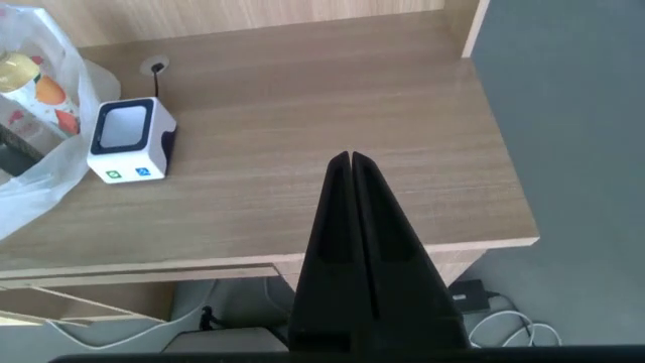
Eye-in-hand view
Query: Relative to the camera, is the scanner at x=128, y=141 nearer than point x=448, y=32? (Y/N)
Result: Y
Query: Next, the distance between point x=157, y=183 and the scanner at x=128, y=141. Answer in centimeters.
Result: 6.9 cm
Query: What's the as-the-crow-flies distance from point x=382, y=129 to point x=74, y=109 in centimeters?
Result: 48.3 cm
